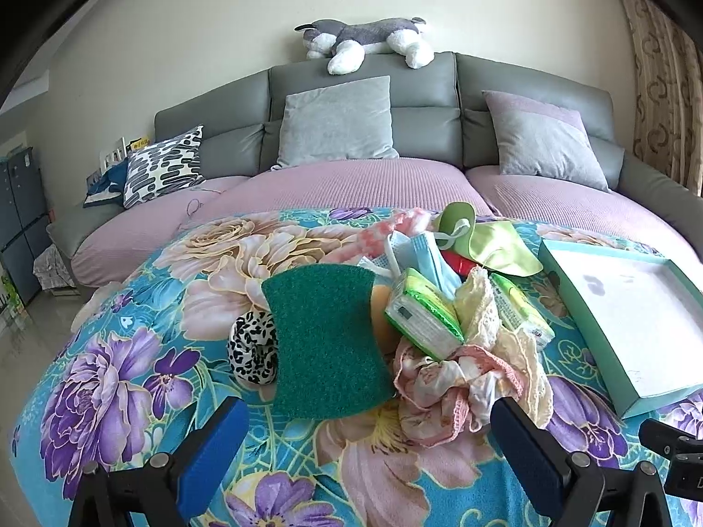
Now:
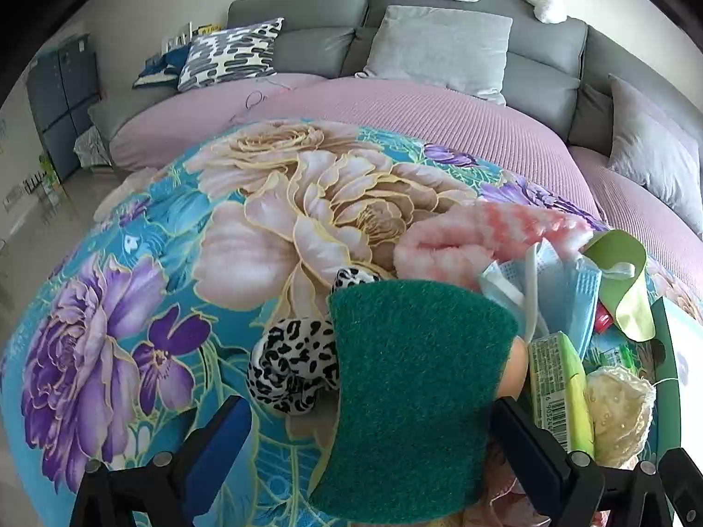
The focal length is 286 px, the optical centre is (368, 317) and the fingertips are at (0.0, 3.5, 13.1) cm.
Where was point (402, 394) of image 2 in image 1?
[309, 322]
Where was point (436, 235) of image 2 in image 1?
[335, 259]
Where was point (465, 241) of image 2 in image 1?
[352, 255]
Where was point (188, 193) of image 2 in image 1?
[163, 281]
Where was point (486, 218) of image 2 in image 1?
[361, 236]
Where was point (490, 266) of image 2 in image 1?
[362, 260]
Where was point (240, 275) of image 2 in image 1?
[214, 320]
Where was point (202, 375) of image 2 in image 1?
[198, 381]
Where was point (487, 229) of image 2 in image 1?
[362, 242]
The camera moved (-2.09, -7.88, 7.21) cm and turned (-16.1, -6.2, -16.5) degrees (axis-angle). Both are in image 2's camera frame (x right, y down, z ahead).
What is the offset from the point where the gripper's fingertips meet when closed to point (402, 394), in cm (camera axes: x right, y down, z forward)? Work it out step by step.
In image 1: (309, 322)
Lens distortion: small
Without the rotation = (309, 322) rotated by (16.1, 6.2, 16.5) degrees = (351, 228)
Parallax in y = 228 - 394 = -166 px
Pixels from centre = 228 - 317 = -89 px
Depth = (focal length · move down - pixels from centre · move ahead) / parallax = (286 · (-7.88) - (-89) · 7.21) / (-166) = (-2253.68 - (-641.69)) / (-166) = -1611.99 / (-166) = 9.7 cm
Right of the camera = (x - centre x) · depth / focal length = (402 - 368) · 9.7 / 286 = 1.2 cm
Down from the camera = (y - centre y) · depth / focal length = (394 - 317) · 9.7 / 286 = 2.6 cm
Offset = (right, down, depth) - fingertips = (1.2, 2.6, 9.7) - (0.0, 3.5, 13.1) = (1.2, -0.9, -3.4) cm
Between the fingers? maybe
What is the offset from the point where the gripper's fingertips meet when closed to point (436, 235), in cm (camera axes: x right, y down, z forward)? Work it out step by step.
In image 1: (335, 259)
Lens distortion: small
Without the rotation = (335, 259) rotated by (16.1, 6.2, 16.5) degrees = (396, 166)
Parallax in y = 166 - 235 = -69 px
Pixels from centre = 166 - 317 = -151 px
Depth = (focal length · move down - pixels from centre · move ahead) / parallax = (286 · (-7.88) - (-151) · 7.21) / (-69) = (-2253.68 - (-1088.71)) / (-69) = -1164.97 / (-69) = 16.9 cm
Right of the camera ≈ 4.2 cm
Down from the camera ≈ -5.1 cm
Offset = (right, down, depth) - fingertips = (4.2, -5.1, 16.9) - (0.0, 3.5, 13.1) = (4.2, -8.6, 3.8) cm
Between the fingers? no
